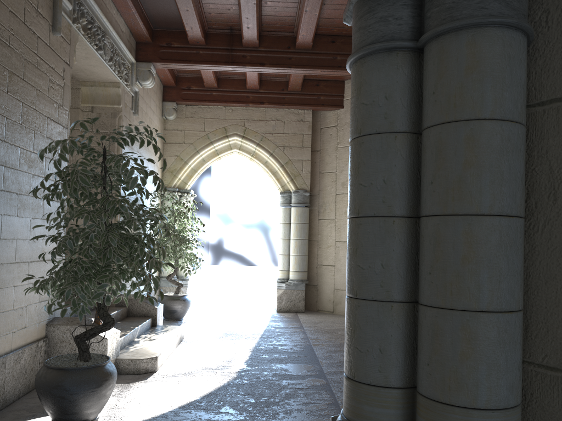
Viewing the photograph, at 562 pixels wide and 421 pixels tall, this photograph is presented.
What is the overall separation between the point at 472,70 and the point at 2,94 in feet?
8.24

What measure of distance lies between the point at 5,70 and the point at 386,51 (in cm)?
229

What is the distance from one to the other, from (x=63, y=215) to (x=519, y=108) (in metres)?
2.37

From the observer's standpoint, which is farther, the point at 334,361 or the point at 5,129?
the point at 334,361

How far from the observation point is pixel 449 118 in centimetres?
121

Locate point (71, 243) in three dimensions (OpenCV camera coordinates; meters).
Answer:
(-1.05, 0.05, 2.42)

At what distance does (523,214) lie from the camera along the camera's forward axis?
1.22 m

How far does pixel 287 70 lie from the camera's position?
547 centimetres

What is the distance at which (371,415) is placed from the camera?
1.33 m

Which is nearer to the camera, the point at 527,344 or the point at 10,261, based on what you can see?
the point at 527,344

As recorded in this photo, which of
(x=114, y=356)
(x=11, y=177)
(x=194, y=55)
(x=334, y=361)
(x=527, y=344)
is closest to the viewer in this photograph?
(x=527, y=344)

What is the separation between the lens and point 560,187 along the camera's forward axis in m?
1.22

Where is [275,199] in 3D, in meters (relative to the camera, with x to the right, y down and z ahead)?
(-0.10, -0.62, 8.87)

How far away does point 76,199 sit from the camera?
2.52m

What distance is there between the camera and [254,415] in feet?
9.03

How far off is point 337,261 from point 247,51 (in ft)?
10.2

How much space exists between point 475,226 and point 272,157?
597 centimetres

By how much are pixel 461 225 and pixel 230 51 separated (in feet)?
15.6

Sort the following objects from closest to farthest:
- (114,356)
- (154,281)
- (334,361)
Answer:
(154,281), (114,356), (334,361)

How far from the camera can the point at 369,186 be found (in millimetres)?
1359

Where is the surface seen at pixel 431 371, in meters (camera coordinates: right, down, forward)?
(0.38, 0.35, 1.23)

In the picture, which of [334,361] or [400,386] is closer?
[400,386]

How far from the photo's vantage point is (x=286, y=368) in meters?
3.81
